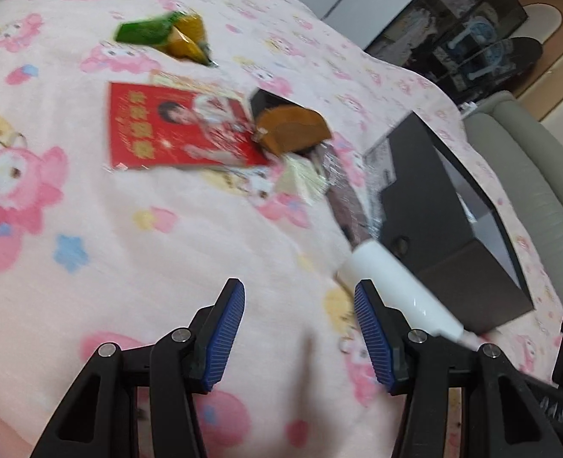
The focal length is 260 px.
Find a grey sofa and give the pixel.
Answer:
[556,179]

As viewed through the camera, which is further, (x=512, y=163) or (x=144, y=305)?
(x=512, y=163)

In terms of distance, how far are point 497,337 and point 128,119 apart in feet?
1.89

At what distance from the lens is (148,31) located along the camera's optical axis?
20.1 centimetres

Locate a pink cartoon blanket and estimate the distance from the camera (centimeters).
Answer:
[85, 239], 10.9 centimeters

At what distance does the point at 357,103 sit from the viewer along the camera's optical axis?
48.2 centimetres

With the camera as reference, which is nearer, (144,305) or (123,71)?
(144,305)

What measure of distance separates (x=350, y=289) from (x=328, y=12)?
200.4cm

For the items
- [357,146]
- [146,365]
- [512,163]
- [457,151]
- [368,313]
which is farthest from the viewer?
[512,163]

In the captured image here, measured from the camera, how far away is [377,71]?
836 mm

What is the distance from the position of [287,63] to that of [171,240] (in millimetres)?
400

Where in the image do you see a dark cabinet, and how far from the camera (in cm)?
(462, 24), 120.1 cm

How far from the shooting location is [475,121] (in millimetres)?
1104

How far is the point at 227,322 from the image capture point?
9.6 centimetres

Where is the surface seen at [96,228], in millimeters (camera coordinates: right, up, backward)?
(-99, -1, -116)

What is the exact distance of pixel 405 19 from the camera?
1329 millimetres

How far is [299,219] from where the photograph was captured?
21.4 centimetres

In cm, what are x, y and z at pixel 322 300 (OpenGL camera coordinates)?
(2.9, -5.1, -18.2)

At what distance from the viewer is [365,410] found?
0.15m

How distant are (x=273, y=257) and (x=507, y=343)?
44.6 centimetres
